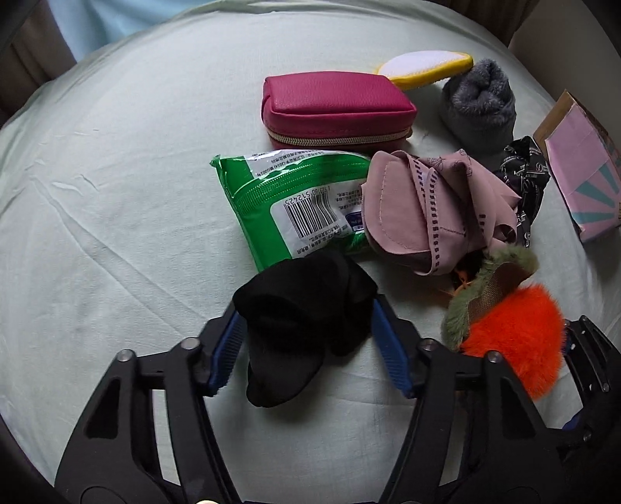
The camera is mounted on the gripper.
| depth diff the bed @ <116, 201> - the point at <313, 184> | 23 mm |
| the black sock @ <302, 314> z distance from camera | 94 mm |
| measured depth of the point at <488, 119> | 134 mm |
